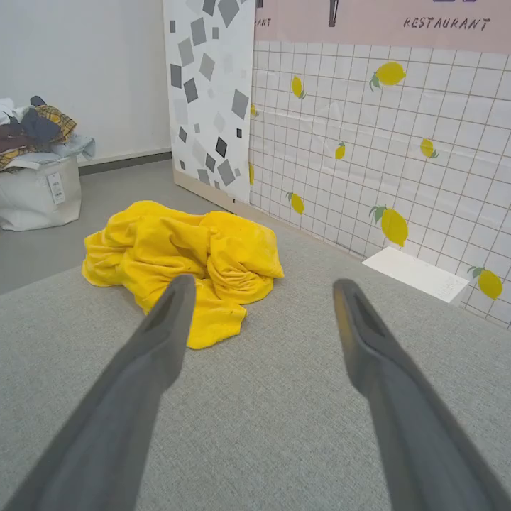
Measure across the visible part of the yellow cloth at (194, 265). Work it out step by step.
Physical span: about 17.5 cm
Opposite edges: (116, 214), (250, 302)
Apparent span = sqrt((250 - 116)^2 + (302 - 214)^2) = 160 px
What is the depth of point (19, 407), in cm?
26.5
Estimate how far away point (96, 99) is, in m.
1.696
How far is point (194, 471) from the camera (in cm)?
22.2
